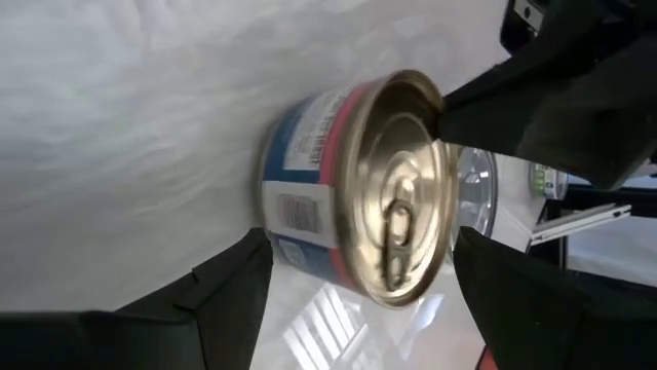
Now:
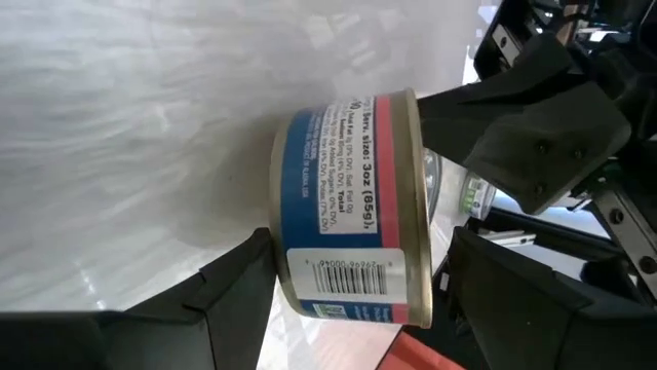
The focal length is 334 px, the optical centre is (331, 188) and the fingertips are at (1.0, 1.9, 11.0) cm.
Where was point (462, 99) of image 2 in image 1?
[493, 82]
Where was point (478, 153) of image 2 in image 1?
[529, 140]
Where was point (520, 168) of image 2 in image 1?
[583, 145]
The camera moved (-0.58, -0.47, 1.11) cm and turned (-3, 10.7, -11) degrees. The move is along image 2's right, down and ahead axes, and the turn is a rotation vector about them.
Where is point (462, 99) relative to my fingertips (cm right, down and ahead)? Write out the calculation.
Same point in image 1: (493, 82)
Lens distortion: small
Corrected for the turn = (493, 82) rotated by (3, -10.7, 11) degrees = (441, 97)
Disparity in x = 441 − 462 = -21 px
Pixels from centre = 441 − 331 = 110 px
Depth = (focal length × move right − pixels from centre × move ahead) ÷ disparity = (334 × (-0.58) − 110 × 1.11) ÷ (-21) = (-193.72 − 122.1) ÷ (-21) = -315.82 ÷ (-21) = 15.0 cm
Right of the camera = (x − centre x) × depth ÷ focal length = (462 − 331) × 15.0 ÷ 334 = 5.9 cm
Down from the camera = (y − centre y) × depth ÷ focal length = (99 − 188) × 15.0 ÷ 334 = -4.0 cm
Offset = (right, down, depth) − fingertips = (5.9, -4.0, 15.0) − (1.0, 1.9, 11.0) = (4.9, -5.9, 4.0) cm
Would the fingertips close on that exact spot? no
